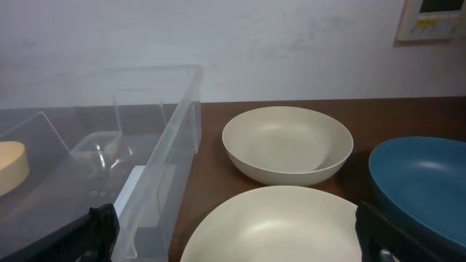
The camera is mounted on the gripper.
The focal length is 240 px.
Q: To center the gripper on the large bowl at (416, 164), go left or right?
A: right
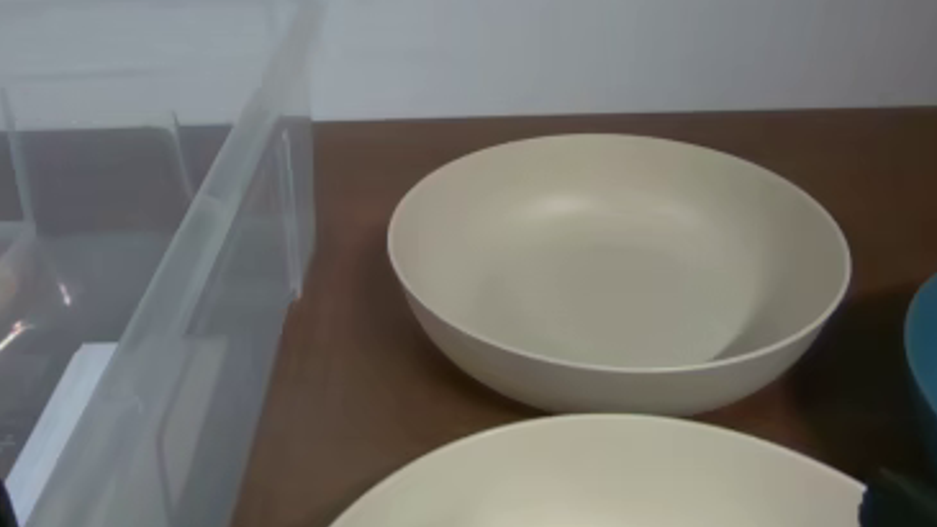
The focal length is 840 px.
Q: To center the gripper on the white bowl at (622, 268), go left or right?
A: right
